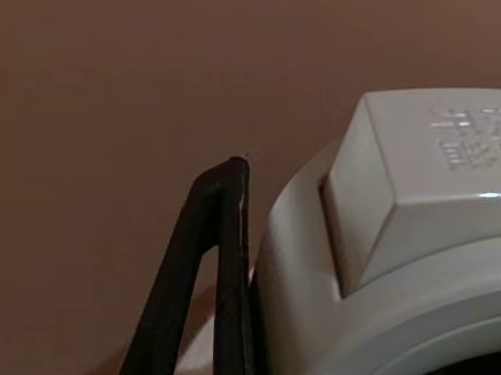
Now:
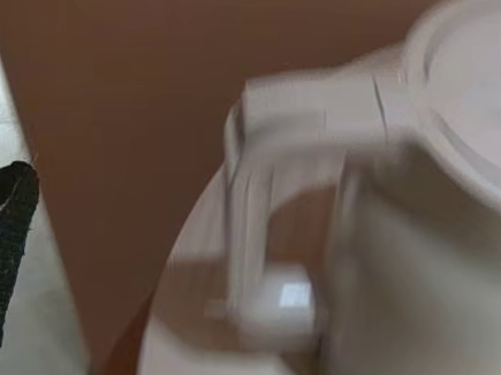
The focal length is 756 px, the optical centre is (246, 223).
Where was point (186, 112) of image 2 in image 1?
[182, 154]
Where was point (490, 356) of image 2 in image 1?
out of view
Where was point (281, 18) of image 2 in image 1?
[337, 55]
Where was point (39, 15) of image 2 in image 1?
out of view
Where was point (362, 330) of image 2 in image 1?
out of view
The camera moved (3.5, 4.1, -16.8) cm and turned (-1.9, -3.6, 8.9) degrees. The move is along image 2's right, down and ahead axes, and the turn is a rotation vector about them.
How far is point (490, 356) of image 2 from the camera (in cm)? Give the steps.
Match in image 1: out of view, so can't triangulate
Estimated depth ≈ 28.6 cm
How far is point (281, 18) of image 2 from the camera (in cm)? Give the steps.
Match in image 1: (337, 55)
Lens distortion: small
Without the rotation = (337, 55) rotated by (1.9, 3.6, -8.9) degrees = (357, 11)
Disparity in x = 357 - 281 = 76 px
Pixels from centre = 357 - 246 = 111 px
Depth = (focal length × move right - pixels from centre × move ahead) / disparity = (756 × 3.5 - 111 × (-16.8)) / 76 = (2646 - (-1864.8)) / 76 = 4510.8 / 76 = 59.4 cm
